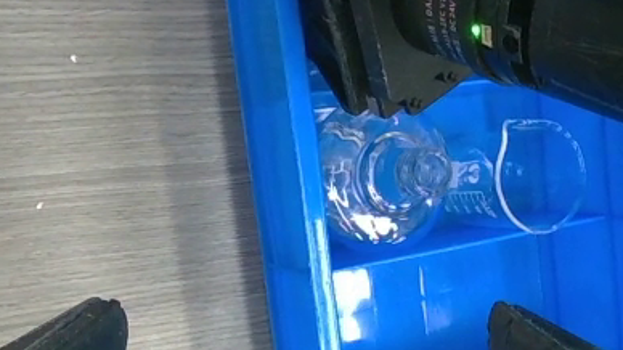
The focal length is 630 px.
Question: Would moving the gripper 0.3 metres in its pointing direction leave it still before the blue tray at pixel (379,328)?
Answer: nope

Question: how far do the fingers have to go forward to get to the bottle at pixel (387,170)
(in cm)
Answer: 13.1 centimetres from the fingertips.

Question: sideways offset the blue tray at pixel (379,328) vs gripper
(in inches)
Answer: 1.6 inches to the right, approximately.

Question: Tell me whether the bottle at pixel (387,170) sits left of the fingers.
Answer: nope

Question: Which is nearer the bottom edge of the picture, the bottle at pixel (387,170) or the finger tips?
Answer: The finger tips are closer to the bottom edge than the bottle at pixel (387,170).

